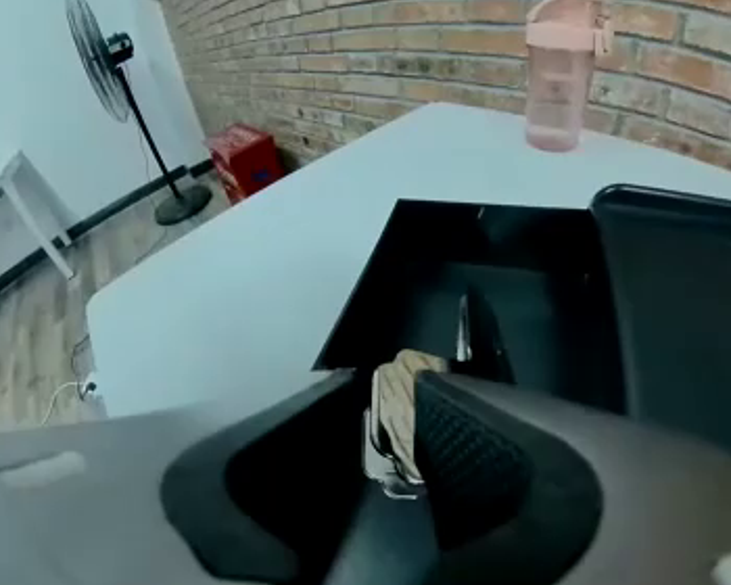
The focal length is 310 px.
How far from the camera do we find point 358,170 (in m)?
0.374

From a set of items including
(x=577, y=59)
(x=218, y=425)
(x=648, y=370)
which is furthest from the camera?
(x=577, y=59)

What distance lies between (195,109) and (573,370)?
104.96 inches

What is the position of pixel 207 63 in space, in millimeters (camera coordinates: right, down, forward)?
(-905, -1206, 1338)

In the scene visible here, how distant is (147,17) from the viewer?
1378 millimetres

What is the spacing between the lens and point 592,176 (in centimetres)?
29.0

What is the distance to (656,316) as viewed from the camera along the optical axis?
0.110 metres

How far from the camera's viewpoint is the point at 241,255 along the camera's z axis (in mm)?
298

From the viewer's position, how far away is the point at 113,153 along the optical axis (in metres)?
1.784

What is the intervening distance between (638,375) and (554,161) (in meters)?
0.316

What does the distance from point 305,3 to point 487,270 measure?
3.124ft

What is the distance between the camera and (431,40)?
52.1 cm

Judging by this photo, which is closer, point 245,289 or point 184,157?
point 245,289

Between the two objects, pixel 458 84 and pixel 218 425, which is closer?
pixel 218 425

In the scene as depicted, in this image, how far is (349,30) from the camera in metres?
0.635

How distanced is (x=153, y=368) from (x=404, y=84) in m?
0.752

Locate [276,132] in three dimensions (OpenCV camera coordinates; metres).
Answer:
(-0.413, -0.702, 1.267)

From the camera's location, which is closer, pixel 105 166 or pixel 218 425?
pixel 218 425

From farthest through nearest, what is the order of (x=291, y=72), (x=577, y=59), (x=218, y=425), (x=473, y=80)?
(x=291, y=72) → (x=473, y=80) → (x=577, y=59) → (x=218, y=425)

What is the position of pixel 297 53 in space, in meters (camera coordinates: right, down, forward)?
(-0.238, -0.769, 0.829)

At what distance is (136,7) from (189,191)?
1370 mm

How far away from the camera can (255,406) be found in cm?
19.9

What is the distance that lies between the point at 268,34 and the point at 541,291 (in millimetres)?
1215
